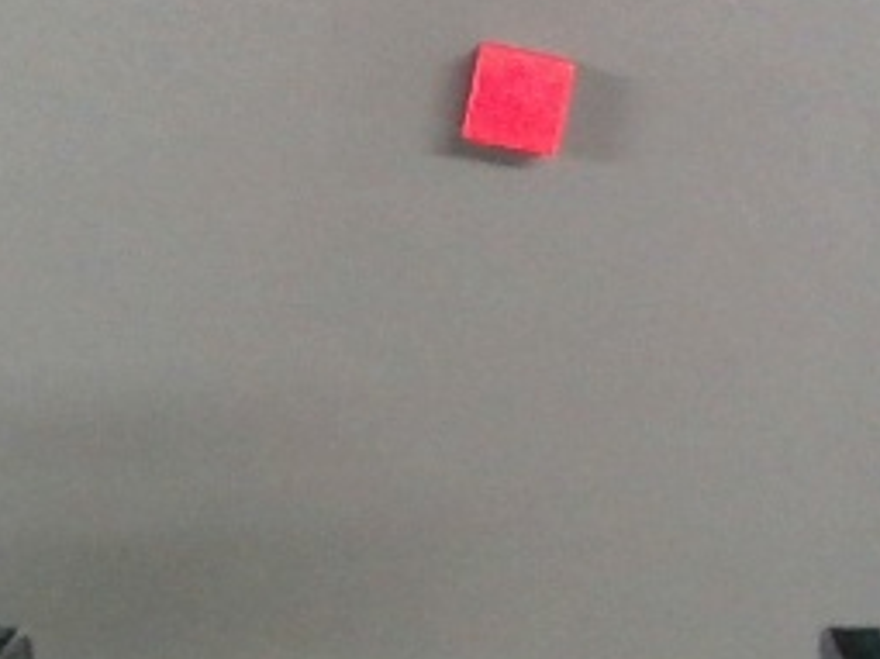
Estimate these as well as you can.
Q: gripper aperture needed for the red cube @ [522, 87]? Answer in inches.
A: 1.5
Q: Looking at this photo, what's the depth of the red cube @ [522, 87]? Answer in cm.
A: 51.1
